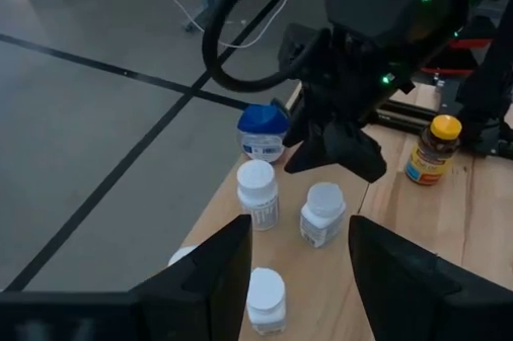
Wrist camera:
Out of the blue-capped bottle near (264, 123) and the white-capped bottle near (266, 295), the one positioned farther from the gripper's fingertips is the blue-capped bottle.
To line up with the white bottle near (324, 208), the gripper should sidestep right.
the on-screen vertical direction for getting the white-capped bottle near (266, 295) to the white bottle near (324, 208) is up
